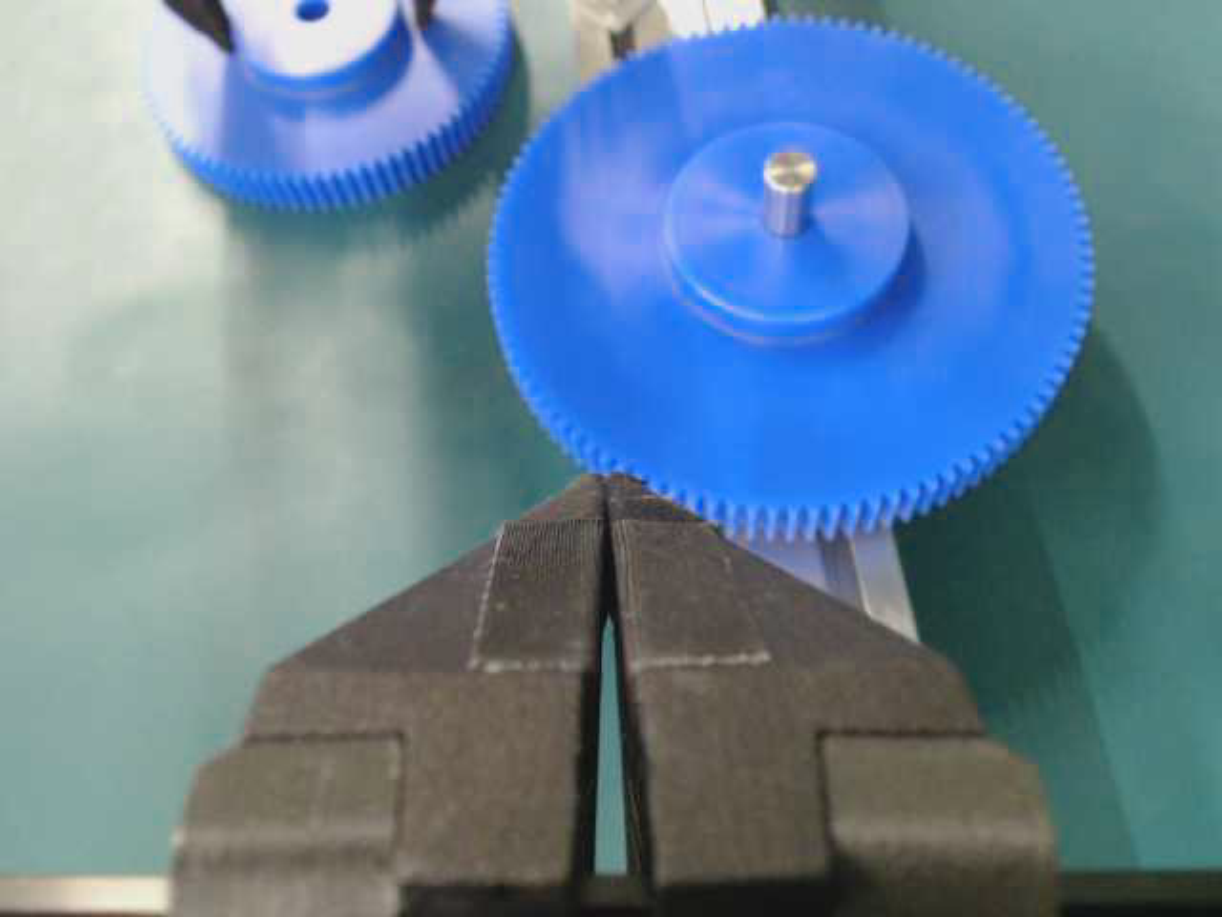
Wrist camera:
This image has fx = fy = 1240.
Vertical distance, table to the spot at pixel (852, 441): 5.1 cm
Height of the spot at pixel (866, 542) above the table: 2.9 cm
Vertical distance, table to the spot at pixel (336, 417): 0.0 cm
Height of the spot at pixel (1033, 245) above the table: 5.3 cm
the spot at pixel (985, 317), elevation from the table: 5.2 cm
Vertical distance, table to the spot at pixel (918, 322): 5.2 cm
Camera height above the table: 30.9 cm
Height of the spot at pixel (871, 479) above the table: 5.0 cm
